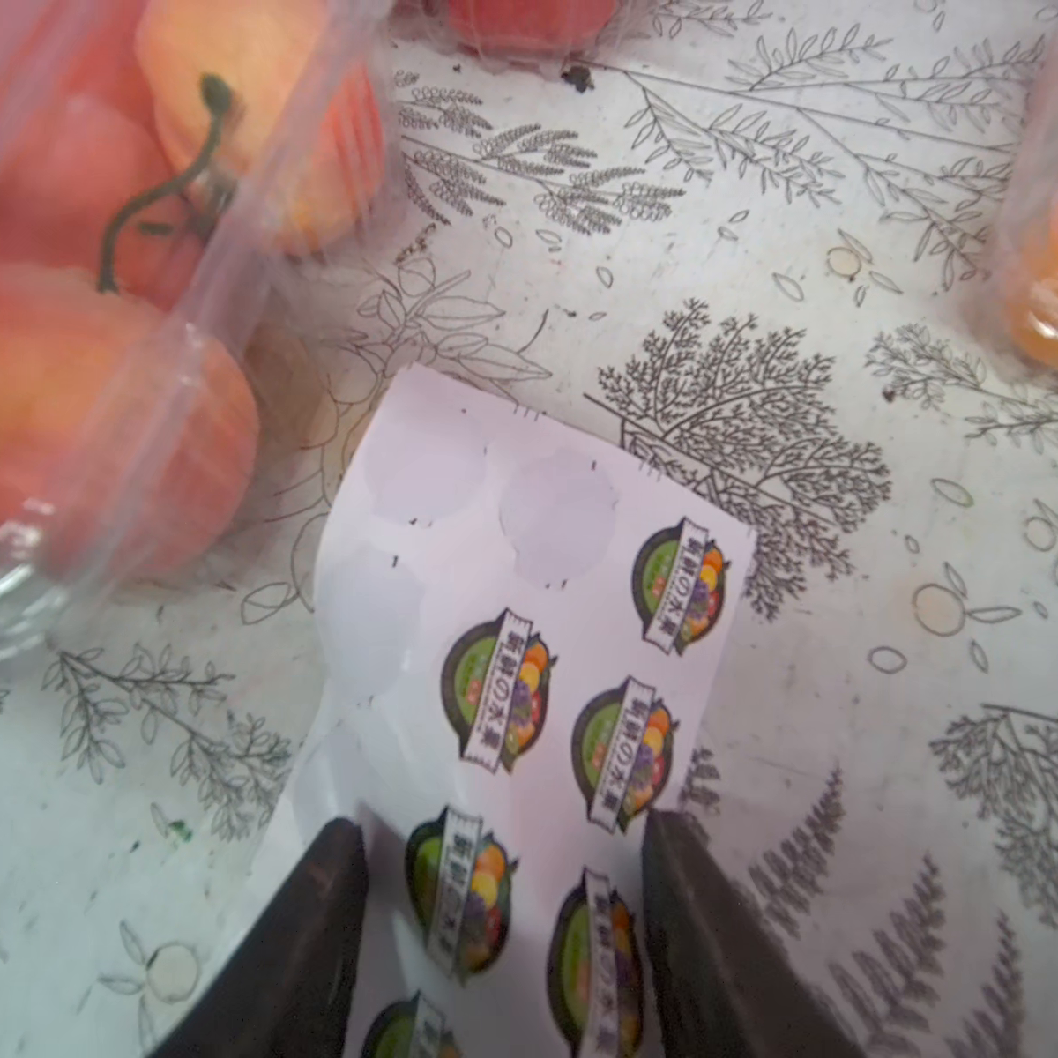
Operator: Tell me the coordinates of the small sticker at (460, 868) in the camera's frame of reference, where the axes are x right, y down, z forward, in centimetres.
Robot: (-0.6, 4.7, 8.5)
